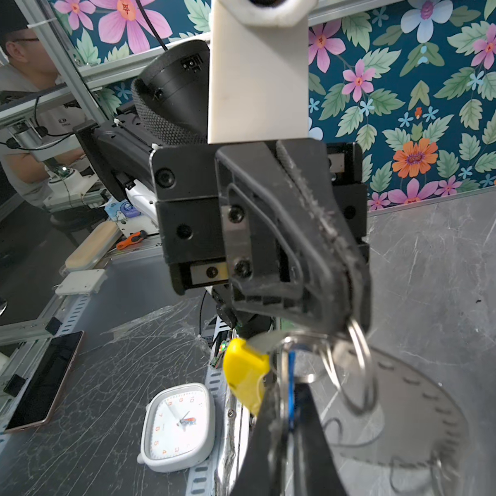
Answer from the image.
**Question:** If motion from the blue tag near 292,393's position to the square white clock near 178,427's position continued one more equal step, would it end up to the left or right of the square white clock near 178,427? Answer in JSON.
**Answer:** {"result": "left"}

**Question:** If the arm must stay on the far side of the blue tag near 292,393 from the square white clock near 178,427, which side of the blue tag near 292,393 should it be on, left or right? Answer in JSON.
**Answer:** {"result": "right"}

